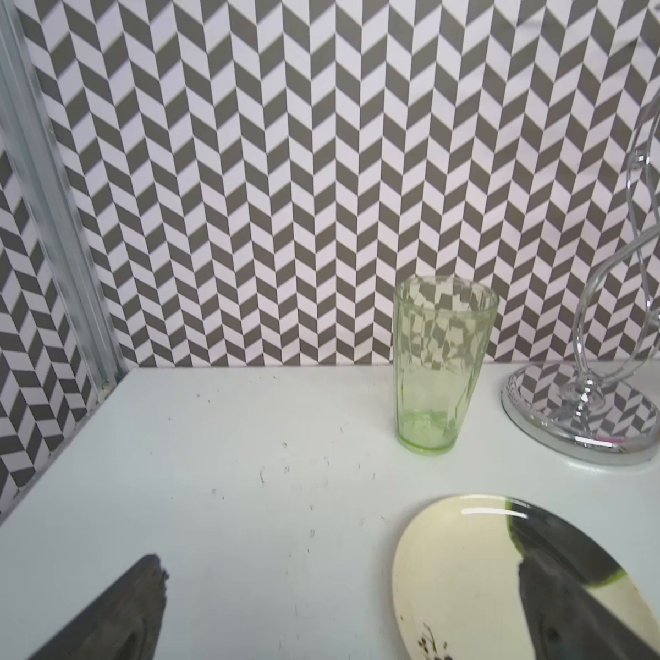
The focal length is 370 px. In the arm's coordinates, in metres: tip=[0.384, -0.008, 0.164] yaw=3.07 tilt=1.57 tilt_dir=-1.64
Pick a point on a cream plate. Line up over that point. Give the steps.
Cream plate: at (450, 571)
Spot straight below the gripper: below the picture
Offset right in the picture ≈ 0.083 m
Offset up in the picture ≈ 0.100 m
Picture right, in the arm's axes = (cos(yaw), sin(yaw)) = (cos(3.07), sin(3.07)) = (-0.997, 0.072)
Picture up, in the arm's axes = (-sin(yaw), cos(yaw)) = (-0.072, -0.997)
Move = offset right * picture right + offset up * picture up = 0.083 * (-0.997, 0.072) + 0.100 * (-0.072, -0.997) = (-0.090, -0.094) m
Target = tip + move = (0.384, -0.008) + (-0.090, -0.094) = (0.294, -0.102) m
Distance to move = sqrt((-0.090)^2 + (-0.094)^2) = 0.130 m
Lined up before moving (within 0.02 m)? 0.130 >= 0.02, so no
